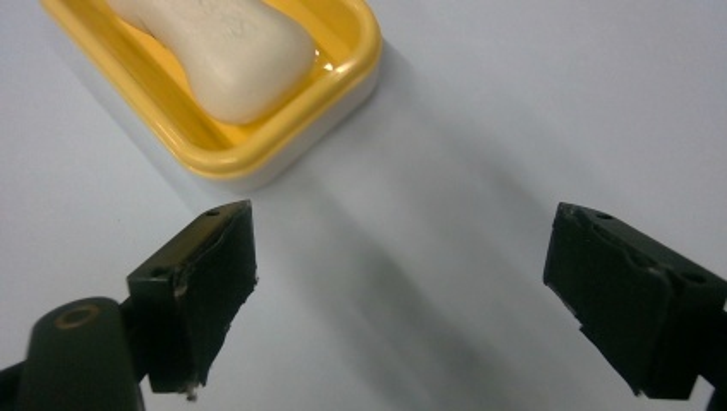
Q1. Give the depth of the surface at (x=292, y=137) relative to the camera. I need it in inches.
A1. About 5.4 in from the camera.

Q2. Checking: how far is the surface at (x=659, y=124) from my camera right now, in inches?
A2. It's roughly 6.9 in from the lens.

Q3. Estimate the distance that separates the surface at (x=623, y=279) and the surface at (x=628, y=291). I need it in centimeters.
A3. Close to 0.2 cm.

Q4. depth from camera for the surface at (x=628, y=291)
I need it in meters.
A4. The depth is 0.069 m.

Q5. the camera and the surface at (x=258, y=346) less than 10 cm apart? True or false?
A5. False

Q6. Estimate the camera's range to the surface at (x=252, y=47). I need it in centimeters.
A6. Close to 13.5 cm.

